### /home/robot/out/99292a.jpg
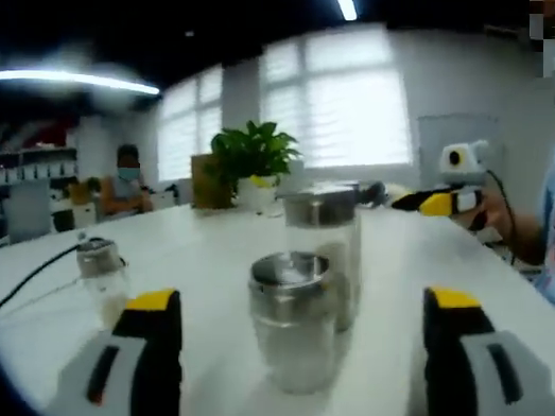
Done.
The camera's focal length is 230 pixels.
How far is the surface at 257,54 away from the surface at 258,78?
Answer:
About 37.4 centimetres apart.
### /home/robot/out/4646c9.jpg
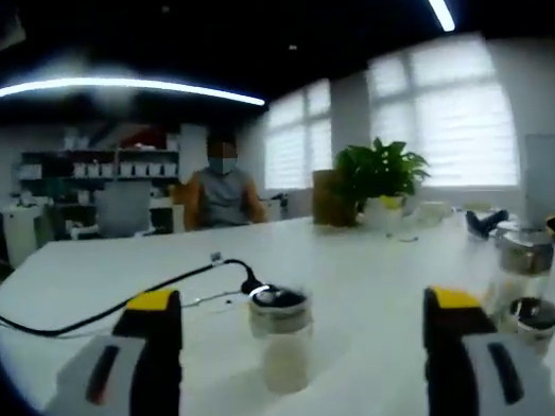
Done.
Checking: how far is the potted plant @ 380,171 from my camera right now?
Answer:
The depth is 76.8 centimetres.
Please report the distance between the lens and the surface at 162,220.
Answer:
I'd estimate 244.4 centimetres.
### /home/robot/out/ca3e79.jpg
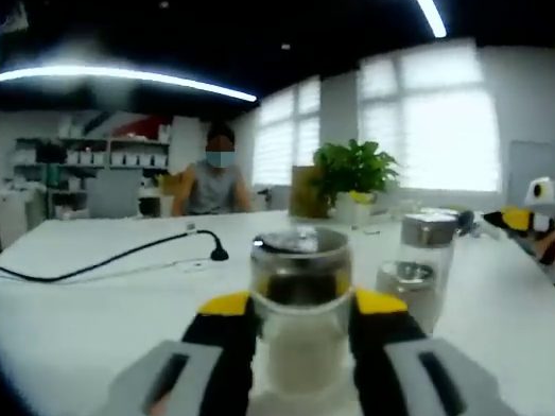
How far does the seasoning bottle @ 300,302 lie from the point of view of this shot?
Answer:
Around 8.4 centimetres.
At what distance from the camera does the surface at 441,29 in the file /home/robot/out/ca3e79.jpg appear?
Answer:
115.2 centimetres.
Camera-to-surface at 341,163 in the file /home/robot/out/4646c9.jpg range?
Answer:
The camera is 90.0 centimetres from the surface at 341,163 in the file /home/robot/out/4646c9.jpg.
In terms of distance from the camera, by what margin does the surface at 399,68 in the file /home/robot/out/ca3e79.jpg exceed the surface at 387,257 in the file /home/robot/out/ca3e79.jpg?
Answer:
By about 157.7 centimetres.
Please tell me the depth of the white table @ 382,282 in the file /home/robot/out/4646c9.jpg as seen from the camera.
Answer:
Approximately 33.5 centimetres.
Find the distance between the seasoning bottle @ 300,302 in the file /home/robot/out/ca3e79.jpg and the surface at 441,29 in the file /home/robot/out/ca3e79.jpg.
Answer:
Approximately 260.1 centimetres.
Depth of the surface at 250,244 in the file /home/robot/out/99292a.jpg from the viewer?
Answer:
It's 43.9 centimetres away.
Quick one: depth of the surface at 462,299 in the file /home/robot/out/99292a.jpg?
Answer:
About 6.9 centimetres.
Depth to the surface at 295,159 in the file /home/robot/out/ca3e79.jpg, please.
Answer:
Looks like 351.6 centimetres.
